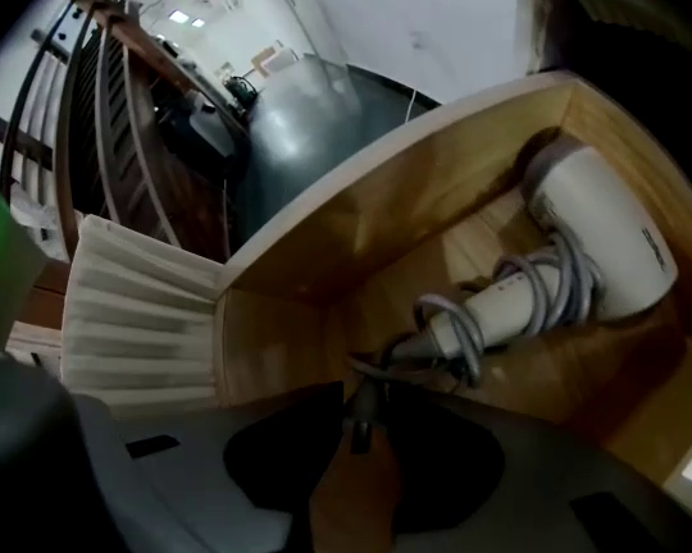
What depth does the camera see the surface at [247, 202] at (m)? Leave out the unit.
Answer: 1.209
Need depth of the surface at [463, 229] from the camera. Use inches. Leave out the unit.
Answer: 5.6
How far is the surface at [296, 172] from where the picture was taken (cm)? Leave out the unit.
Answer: 110.9
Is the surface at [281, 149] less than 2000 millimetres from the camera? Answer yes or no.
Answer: yes
